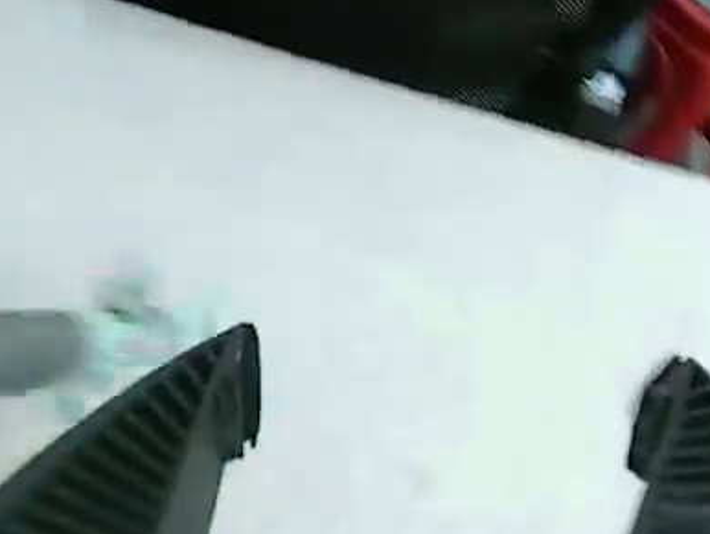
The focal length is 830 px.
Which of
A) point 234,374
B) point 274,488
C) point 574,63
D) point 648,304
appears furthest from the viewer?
point 574,63

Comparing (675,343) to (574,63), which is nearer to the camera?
(675,343)

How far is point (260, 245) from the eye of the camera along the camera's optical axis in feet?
1.375

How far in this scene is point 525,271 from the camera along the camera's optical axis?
0.444 meters

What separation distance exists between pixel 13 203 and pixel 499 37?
399mm

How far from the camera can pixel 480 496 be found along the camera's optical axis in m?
0.365

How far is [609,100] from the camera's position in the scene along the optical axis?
0.710 meters

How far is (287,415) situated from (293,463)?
0.022m

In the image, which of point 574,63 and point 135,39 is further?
point 574,63

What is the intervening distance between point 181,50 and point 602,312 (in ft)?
0.933

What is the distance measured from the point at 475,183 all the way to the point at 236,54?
166mm

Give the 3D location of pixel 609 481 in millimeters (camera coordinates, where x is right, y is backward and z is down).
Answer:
(112, -382, 94)

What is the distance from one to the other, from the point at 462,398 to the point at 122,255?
17.6 centimetres

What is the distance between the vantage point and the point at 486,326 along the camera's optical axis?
0.418m

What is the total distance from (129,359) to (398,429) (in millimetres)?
124

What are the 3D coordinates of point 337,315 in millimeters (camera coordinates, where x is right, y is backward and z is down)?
(-9, -404, 24)

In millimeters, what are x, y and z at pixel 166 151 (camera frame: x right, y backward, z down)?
(-103, -444, -63)

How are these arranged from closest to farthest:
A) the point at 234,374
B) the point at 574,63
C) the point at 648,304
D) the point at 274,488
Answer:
1. the point at 234,374
2. the point at 274,488
3. the point at 648,304
4. the point at 574,63

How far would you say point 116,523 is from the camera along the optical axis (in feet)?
0.292

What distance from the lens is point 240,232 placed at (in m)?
0.421

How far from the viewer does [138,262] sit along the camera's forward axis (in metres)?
0.399

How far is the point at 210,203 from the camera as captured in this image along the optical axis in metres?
0.429

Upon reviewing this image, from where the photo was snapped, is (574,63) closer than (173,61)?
No
